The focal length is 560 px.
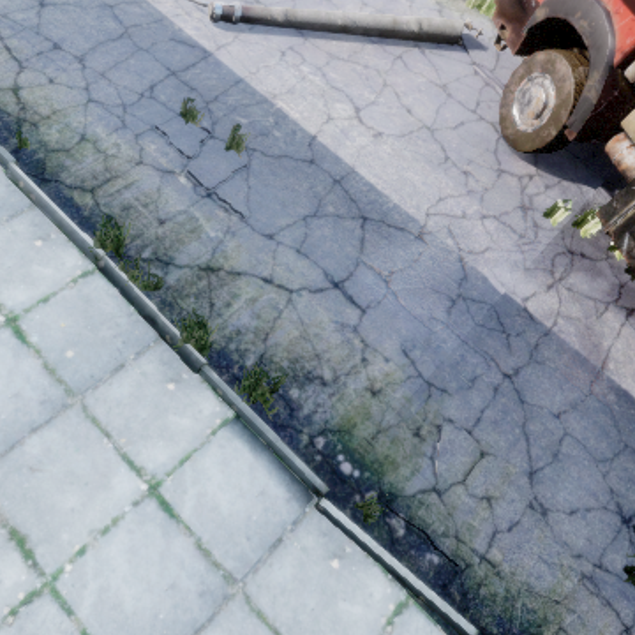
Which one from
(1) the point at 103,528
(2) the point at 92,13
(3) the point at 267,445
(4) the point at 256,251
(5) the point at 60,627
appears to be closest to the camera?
(5) the point at 60,627

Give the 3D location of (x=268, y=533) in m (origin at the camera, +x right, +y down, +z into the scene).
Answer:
(-0.42, 1.74, 4.61)

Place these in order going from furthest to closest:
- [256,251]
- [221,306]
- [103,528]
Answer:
[256,251] > [221,306] > [103,528]

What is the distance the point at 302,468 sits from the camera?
4.87m

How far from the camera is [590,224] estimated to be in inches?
309

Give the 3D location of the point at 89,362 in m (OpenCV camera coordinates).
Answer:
(-2.06, 0.40, 4.80)

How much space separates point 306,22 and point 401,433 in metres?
6.13

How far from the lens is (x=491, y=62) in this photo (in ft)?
31.2

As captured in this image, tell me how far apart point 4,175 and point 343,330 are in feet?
12.9

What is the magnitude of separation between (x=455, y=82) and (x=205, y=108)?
4.13 meters

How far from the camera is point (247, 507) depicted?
465 cm

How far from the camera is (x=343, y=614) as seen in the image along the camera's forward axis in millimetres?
4541

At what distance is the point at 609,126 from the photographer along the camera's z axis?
735 centimetres

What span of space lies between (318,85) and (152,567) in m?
6.47

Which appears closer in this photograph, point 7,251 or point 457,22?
point 7,251

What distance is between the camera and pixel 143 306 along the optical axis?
16.9 feet

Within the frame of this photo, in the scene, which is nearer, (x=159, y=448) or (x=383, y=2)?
(x=159, y=448)

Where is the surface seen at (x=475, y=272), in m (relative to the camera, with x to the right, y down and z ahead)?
(1.76, -0.53, 6.97)

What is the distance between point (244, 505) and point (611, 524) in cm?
346

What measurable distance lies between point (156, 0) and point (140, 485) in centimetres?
693

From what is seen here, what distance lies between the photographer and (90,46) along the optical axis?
6893 millimetres

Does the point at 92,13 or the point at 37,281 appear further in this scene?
the point at 92,13

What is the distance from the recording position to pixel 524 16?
7.87 meters
